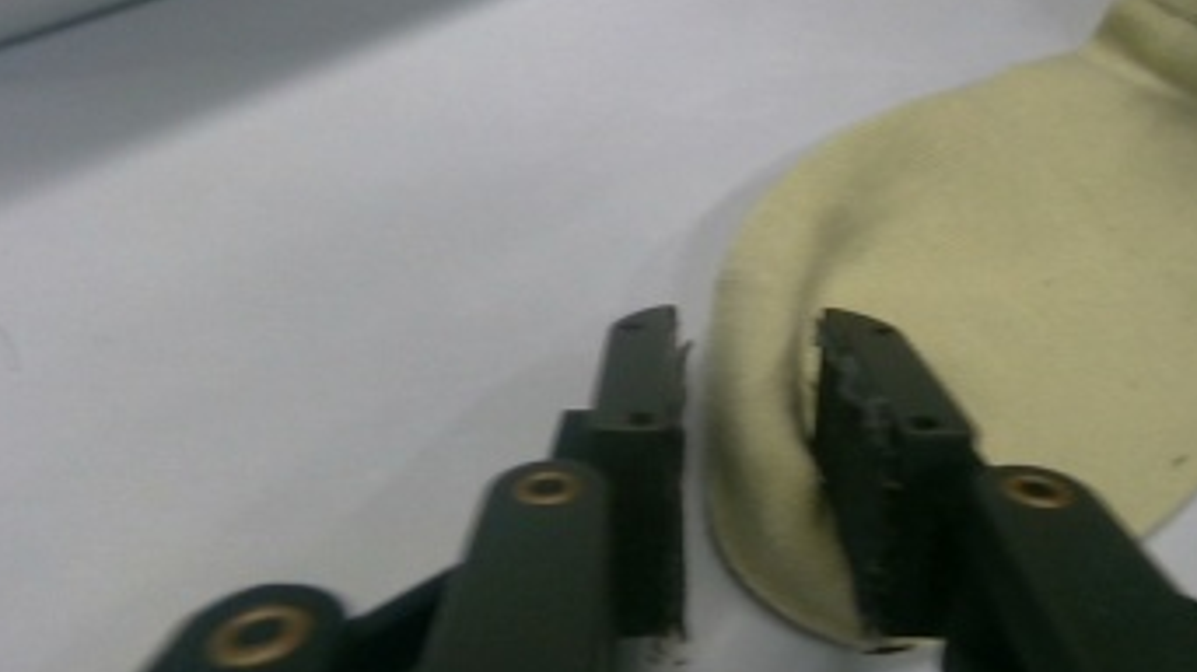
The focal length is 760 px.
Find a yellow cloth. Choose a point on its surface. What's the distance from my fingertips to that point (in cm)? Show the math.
Where the fingertips would meet: pixel (765, 446), depth: about 11.4 cm
Yellow cloth: pixel (1135, 225), depth: about 13.7 cm
Ahead = object depth - fingertip depth = 13.7 - 11.4 = 2.3 cm
Right of the fingertips: about 6.9 cm
Down from the fingertips: about -3.8 cm
Distance = sqrt(ahead^2 + right^2 + down^2) = sqrt(2.3^2 + 6.9^2 + (-3.8)^2) = 8.2 cm
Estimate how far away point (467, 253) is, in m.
0.121
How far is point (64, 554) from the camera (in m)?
0.092
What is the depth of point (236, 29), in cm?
13.4
